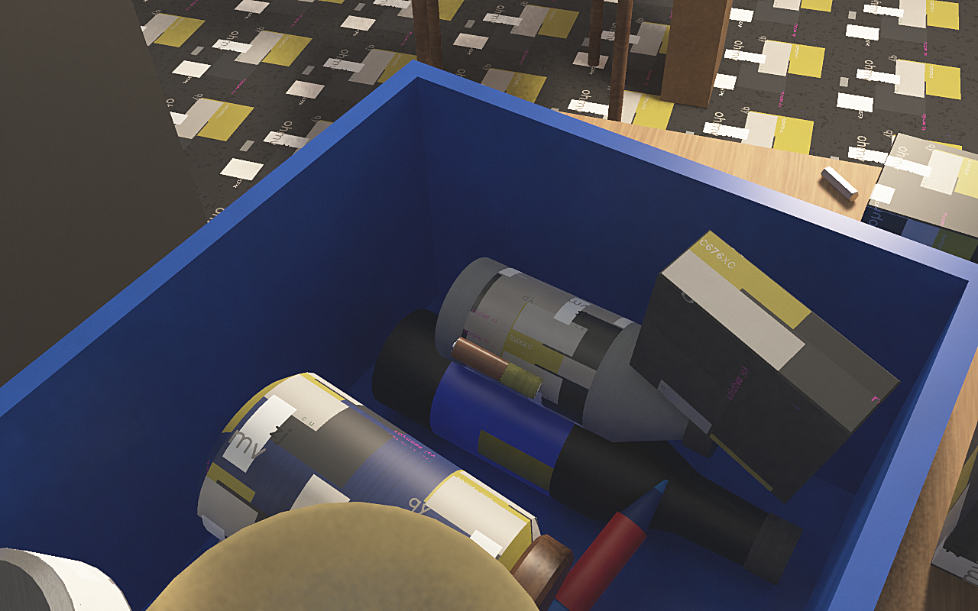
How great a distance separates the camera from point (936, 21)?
2.302m

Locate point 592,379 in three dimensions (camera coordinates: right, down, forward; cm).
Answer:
(4.7, 3.4, 41.1)

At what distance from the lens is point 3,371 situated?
0.760 meters

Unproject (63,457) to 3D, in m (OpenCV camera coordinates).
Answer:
(-0.172, 0.061, 0.367)

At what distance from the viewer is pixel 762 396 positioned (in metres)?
0.335

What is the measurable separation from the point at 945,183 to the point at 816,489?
17.4cm

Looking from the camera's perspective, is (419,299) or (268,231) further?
(419,299)

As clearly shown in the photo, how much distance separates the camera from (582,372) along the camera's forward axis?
41.3 cm

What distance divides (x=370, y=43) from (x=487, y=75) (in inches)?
13.12

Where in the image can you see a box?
[754, 366]

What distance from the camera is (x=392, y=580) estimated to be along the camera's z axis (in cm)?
30.9

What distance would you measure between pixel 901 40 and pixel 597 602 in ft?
7.181

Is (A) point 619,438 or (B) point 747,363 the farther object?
(A) point 619,438

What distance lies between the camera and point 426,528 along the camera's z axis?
0.306m

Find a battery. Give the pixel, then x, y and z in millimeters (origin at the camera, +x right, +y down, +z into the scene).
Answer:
(496,367), at (3, 29, 418)

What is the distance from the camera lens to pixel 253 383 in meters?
0.459

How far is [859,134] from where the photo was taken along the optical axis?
2000mm

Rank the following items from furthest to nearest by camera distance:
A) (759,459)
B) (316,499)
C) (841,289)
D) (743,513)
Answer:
1. (743,513)
2. (841,289)
3. (759,459)
4. (316,499)

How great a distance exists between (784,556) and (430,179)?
0.274m
